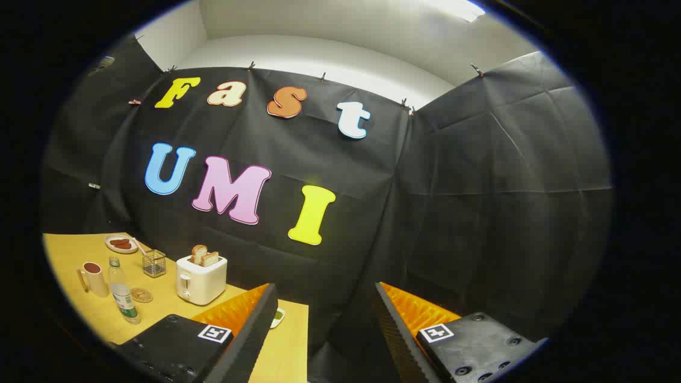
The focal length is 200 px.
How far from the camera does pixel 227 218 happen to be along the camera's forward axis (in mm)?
806

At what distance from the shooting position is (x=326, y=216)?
0.924m

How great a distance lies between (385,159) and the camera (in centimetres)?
106.7

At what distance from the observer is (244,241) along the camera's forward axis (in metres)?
0.807

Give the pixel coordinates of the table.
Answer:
(280, 366)

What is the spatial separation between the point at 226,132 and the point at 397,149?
95.4 cm

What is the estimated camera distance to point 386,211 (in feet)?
3.286

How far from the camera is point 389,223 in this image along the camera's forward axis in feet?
3.189

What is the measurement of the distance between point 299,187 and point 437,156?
0.689 m

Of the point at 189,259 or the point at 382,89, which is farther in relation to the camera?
the point at 382,89

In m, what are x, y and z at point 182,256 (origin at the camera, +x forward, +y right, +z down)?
(0.706, -0.791, 0.359)

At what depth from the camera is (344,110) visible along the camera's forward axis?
41.64 inches

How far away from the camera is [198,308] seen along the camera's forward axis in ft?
1.297

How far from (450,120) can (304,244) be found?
100.9 cm

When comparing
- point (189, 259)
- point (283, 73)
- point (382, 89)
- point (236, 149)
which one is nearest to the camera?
point (189, 259)

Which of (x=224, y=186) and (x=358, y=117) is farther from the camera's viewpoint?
(x=358, y=117)

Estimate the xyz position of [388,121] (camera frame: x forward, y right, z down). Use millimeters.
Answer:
(1121, 298, -491)

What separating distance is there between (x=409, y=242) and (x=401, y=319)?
2.737 feet
